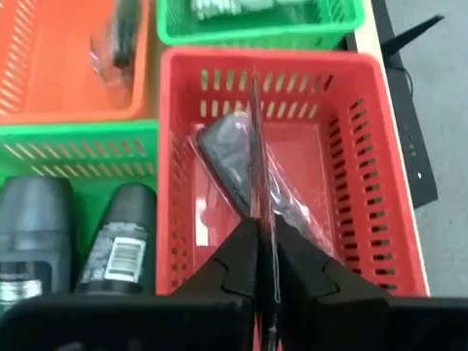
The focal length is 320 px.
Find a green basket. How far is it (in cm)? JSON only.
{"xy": [176, 19], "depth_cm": 19.4}
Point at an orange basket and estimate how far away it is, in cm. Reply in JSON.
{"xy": [16, 76], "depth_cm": 21.5}
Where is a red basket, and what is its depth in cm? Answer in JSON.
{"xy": [331, 136], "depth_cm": 19.6}
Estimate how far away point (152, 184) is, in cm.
19.8
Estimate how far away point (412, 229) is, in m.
0.142
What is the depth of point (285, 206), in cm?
18.0
